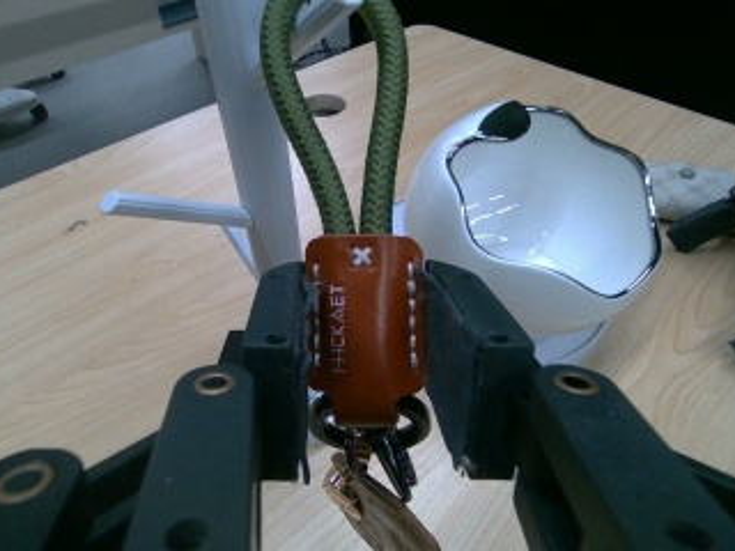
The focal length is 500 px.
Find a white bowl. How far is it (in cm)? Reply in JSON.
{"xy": [529, 200], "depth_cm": 31.4}
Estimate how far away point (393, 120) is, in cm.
11.2
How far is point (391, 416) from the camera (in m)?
0.095
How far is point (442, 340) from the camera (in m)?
0.092
